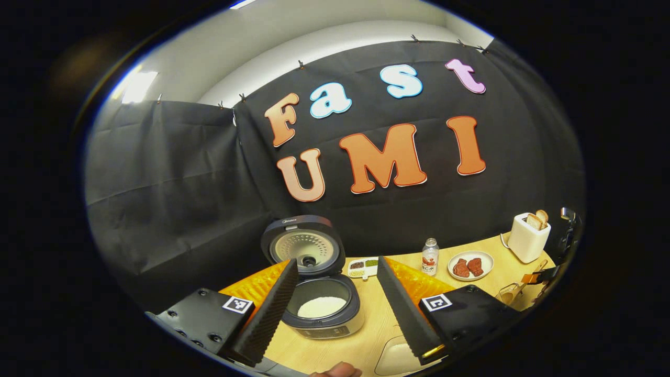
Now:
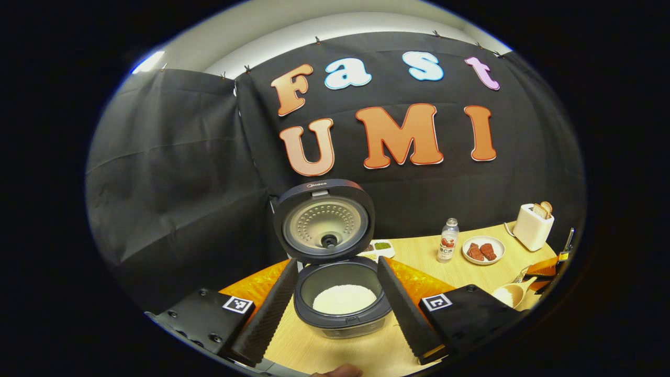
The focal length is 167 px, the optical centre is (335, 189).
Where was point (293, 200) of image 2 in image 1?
[274, 231]
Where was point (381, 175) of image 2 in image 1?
[369, 198]
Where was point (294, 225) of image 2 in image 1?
[278, 249]
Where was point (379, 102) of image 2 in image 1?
[361, 128]
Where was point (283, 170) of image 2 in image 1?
[284, 196]
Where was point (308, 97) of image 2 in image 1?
[297, 128]
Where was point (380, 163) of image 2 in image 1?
[366, 188]
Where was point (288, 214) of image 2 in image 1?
[271, 241]
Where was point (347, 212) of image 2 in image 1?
[319, 240]
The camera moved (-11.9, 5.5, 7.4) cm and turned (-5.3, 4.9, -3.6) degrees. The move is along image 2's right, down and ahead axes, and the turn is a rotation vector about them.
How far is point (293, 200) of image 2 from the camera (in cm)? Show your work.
Match in image 1: (274, 231)
Lens distortion: too large to triangulate
Estimated depth ≈ 32.2 cm
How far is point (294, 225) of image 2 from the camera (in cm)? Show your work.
Match in image 1: (278, 249)
Lens distortion: too large to triangulate
Estimated depth ≈ 36.3 cm
